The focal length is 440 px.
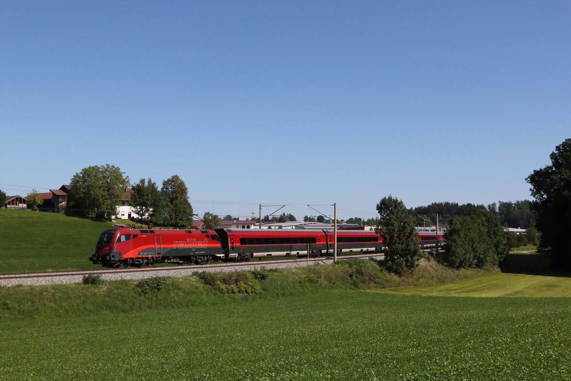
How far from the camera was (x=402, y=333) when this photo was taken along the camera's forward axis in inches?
744

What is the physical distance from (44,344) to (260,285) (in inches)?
891

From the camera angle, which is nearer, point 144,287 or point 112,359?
point 112,359

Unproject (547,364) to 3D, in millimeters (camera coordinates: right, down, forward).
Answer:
(7773, 5146, 12955)

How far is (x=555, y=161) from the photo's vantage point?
7321 cm

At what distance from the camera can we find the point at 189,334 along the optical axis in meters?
21.4

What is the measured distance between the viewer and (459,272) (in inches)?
2544

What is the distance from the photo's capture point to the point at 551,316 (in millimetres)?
21839

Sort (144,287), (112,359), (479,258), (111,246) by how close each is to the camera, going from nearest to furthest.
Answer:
1. (112,359)
2. (144,287)
3. (111,246)
4. (479,258)

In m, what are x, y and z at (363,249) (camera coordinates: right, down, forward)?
(12.85, 9.61, 71.56)

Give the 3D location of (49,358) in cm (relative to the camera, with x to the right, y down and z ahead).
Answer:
(-929, 663, 1714)

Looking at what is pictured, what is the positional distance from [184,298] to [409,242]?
102ft

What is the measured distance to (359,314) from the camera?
27644mm

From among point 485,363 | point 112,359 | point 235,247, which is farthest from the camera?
point 235,247

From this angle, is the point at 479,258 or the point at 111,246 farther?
the point at 479,258

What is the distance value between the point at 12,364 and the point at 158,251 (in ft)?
93.6

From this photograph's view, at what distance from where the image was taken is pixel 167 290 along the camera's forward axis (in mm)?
34736

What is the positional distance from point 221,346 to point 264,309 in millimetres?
13564

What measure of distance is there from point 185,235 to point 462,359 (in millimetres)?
37943

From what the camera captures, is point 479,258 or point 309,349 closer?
point 309,349

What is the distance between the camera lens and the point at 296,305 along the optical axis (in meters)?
33.8

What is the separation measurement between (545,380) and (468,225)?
209ft

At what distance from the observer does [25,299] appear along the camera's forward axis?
2909 cm
